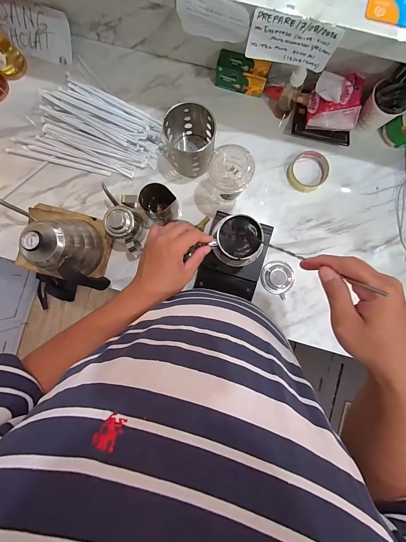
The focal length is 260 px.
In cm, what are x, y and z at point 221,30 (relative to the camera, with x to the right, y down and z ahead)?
(2.8, -37.4, 38.4)

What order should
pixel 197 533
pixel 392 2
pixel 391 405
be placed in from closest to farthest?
pixel 197 533, pixel 391 405, pixel 392 2

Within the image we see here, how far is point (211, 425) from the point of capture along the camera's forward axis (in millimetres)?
201

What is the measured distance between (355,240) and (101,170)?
0.604 m

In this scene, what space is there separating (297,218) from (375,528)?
20.29 inches

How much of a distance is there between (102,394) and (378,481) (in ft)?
1.019

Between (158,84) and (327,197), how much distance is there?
47.9cm

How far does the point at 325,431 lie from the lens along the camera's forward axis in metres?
0.237

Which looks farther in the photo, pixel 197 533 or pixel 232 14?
pixel 232 14

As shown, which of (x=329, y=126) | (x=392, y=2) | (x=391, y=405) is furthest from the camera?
(x=329, y=126)

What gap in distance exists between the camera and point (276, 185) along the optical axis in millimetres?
591

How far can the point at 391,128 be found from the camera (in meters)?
0.556

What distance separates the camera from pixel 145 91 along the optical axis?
1.942 ft

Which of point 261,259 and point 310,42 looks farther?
point 261,259

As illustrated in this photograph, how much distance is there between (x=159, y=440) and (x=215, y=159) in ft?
1.424

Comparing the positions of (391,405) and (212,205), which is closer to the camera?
(391,405)

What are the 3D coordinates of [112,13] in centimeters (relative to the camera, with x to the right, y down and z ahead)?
(-19.4, -55.2, 52.1)

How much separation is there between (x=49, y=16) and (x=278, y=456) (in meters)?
0.881

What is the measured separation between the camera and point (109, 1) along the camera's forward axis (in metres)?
0.499

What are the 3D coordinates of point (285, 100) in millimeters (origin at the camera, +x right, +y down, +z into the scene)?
(179, -370, 544)

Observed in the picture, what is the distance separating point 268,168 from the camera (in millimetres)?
590

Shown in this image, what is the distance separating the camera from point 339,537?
0.529ft

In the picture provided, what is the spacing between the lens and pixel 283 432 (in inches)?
8.30
